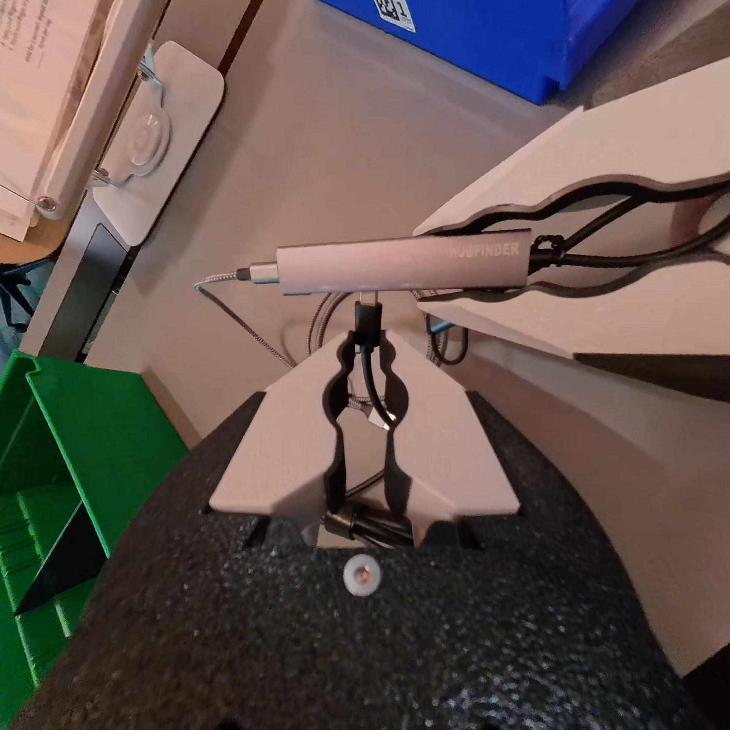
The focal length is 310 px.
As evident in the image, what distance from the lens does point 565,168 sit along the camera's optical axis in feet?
0.30

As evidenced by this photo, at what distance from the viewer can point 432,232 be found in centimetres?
12.3

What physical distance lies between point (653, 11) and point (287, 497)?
12.76 inches

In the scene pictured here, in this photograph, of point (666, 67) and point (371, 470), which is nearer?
point (666, 67)

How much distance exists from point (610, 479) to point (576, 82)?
0.25 meters

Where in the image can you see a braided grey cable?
(220, 278)

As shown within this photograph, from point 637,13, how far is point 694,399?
0.760 feet

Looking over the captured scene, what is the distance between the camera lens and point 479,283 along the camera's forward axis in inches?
4.75

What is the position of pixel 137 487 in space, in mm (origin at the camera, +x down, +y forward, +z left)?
(98, 245, 183)

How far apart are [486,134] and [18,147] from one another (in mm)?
364

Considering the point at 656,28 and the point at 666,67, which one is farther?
the point at 656,28

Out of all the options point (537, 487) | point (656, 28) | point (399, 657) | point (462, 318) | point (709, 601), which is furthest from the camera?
point (656, 28)

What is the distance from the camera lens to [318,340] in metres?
0.26

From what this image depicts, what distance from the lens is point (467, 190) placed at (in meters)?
0.11

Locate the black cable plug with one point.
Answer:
[367,316]

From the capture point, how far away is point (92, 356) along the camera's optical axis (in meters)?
0.41

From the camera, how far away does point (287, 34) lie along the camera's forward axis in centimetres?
30.4

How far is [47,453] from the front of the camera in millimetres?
352

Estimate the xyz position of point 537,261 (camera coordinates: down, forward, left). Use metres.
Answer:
(-0.038, 0.113, -0.063)
